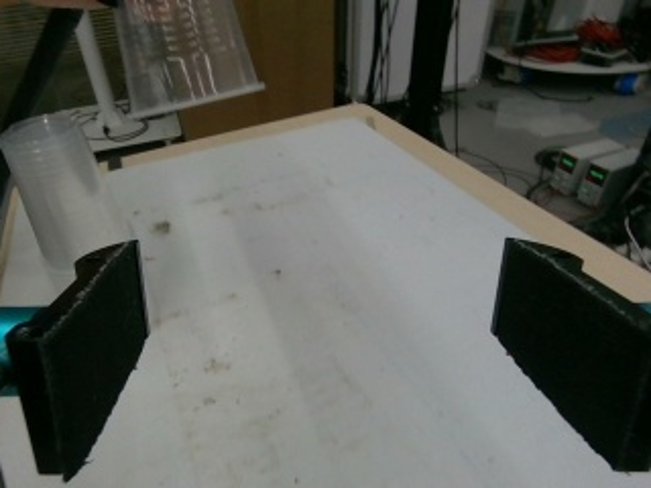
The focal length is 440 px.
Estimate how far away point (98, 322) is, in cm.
7.6
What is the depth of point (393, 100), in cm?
196.7
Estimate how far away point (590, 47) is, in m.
2.243
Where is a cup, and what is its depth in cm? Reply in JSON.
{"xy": [80, 224], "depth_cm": 29.4}
